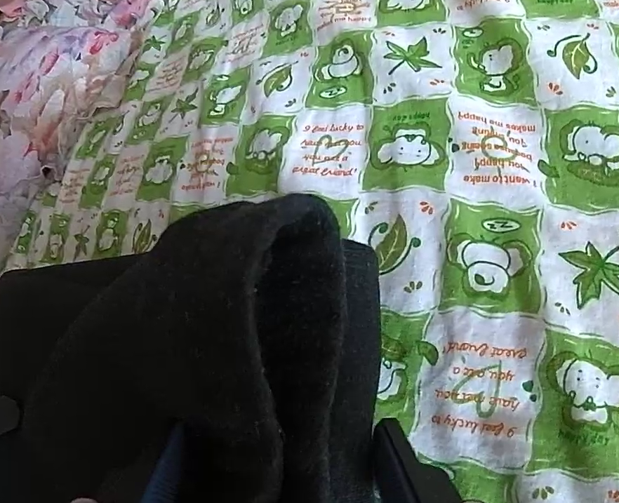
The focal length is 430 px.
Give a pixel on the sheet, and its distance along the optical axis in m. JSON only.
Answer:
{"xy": [597, 247], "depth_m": 0.133}

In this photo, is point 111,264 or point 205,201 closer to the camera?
point 111,264

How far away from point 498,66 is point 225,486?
0.20 metres

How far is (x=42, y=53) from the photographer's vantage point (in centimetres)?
36.5

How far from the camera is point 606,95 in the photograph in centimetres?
14.5

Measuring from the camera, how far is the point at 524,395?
0.404 ft

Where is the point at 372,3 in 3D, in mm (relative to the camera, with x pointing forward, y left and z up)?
(215, -37, 142)

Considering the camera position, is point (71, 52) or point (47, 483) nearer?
point (47, 483)

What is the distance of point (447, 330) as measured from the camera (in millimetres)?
146

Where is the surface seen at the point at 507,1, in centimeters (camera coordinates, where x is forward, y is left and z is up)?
(17.2, -9.8, 12.7)

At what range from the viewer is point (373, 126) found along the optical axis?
0.20 meters

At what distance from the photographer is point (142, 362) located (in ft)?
0.36

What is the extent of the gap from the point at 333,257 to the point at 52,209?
32.7 centimetres

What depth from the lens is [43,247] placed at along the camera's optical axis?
322 millimetres

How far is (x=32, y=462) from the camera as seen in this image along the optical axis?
14.6 cm

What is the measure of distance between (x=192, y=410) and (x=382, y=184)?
0.12 m

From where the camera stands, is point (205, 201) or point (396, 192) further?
point (205, 201)

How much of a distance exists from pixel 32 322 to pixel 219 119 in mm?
157

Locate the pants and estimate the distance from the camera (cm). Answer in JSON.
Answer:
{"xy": [197, 387], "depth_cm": 9.8}
